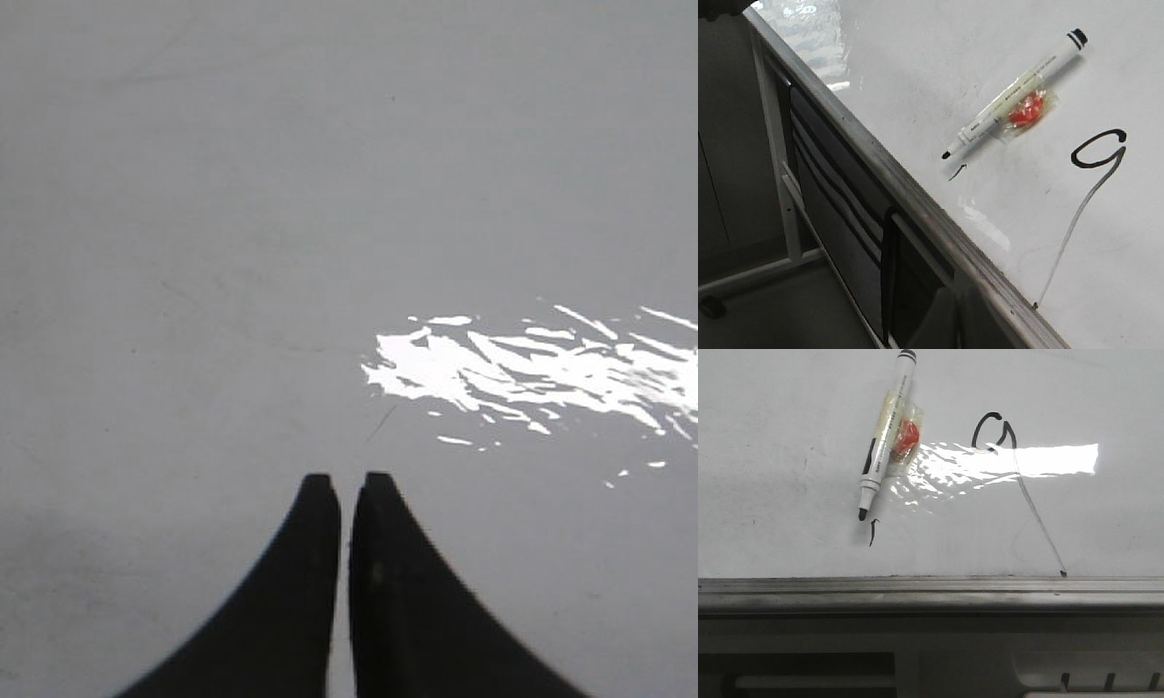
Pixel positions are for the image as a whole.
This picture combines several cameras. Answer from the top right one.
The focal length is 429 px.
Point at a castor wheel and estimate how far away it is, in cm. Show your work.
Position in the image: (709, 308)
Endpoints: (703, 299), (721, 317)
Apparent size = sqrt((721 - 703)^2 + (317 - 299)^2) = 25 px
Actual size: about 6.9 cm
Distance = focal length * actual size / apparent size = 429 * 6.9 / 25 = 118.4 cm
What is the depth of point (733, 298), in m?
1.26
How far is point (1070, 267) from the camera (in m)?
0.28
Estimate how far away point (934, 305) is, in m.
0.10
